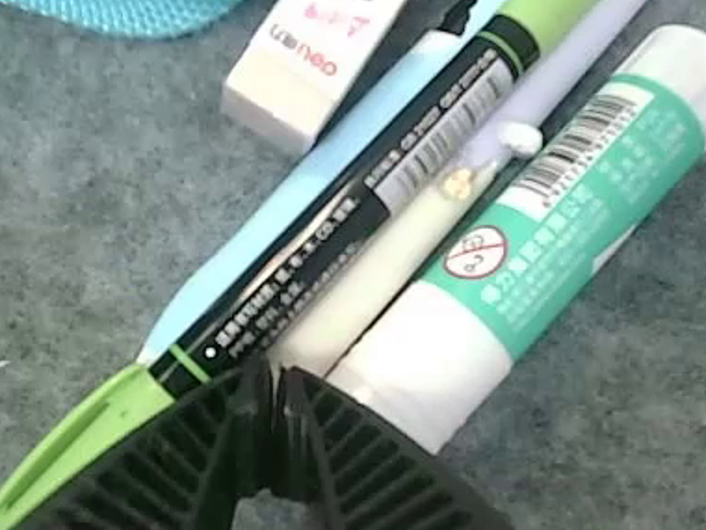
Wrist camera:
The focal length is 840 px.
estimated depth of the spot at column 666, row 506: 140 millimetres
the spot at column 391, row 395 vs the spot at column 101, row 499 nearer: the spot at column 101, row 499
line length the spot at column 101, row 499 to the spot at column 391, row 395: 45 millimetres
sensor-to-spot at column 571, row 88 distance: 138 millimetres
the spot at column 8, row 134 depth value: 130 millimetres
